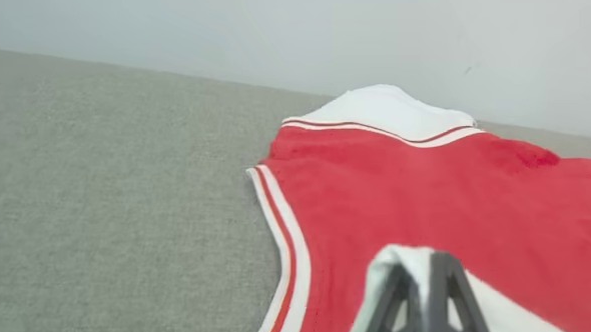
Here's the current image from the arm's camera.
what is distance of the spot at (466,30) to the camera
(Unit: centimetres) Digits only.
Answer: 58.8
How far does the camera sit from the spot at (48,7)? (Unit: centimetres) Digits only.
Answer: 57.7
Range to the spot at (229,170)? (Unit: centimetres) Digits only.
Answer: 30.8
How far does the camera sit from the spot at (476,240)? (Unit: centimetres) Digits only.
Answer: 27.0
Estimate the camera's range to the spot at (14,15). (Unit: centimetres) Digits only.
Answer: 58.0
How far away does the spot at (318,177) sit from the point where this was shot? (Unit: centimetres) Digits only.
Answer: 30.0
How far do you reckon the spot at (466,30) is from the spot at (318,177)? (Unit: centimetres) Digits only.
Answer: 38.5
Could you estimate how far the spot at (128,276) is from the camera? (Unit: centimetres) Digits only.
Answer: 23.1
